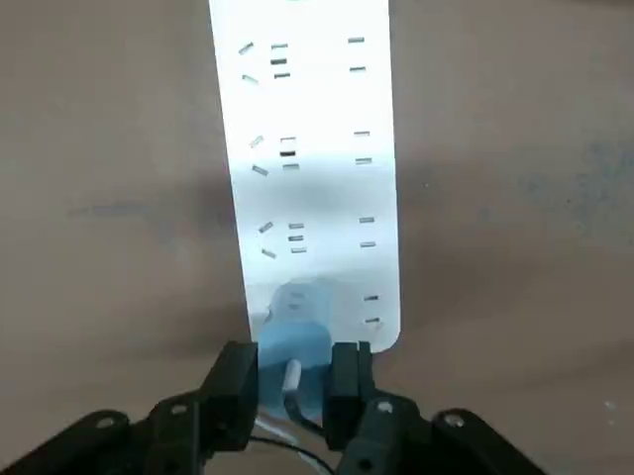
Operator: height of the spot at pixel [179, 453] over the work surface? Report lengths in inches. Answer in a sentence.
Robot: Its height is 5.6 inches.
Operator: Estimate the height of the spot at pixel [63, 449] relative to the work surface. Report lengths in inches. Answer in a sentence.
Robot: Its height is 5.5 inches.
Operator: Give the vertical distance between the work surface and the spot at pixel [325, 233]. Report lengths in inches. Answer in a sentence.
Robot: It's 0.9 inches up.
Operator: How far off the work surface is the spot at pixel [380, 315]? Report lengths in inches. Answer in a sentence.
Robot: It's 0.9 inches up.
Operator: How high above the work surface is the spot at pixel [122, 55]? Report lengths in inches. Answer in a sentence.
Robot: It's 0.0 inches up.
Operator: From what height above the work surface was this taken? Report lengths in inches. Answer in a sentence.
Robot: The camera is at 8.3 inches.
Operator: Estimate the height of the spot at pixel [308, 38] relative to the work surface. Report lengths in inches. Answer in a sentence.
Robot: Its height is 0.8 inches.
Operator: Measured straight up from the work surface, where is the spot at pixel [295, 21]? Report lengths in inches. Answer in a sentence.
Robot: It's 0.8 inches up.
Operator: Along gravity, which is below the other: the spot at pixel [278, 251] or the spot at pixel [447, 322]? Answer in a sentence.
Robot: It's the spot at pixel [447, 322].
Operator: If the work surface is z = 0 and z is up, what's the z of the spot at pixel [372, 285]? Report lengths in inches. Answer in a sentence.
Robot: It's 0.9 inches up.
